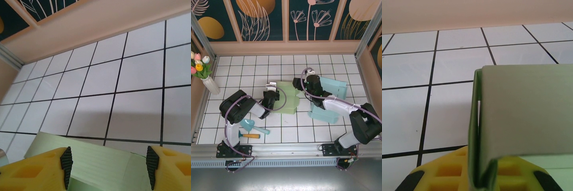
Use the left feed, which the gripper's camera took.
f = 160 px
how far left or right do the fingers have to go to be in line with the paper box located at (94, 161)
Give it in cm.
About 1.4 cm to the left.
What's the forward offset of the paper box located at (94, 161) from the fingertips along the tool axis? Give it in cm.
Approximately 4.3 cm.
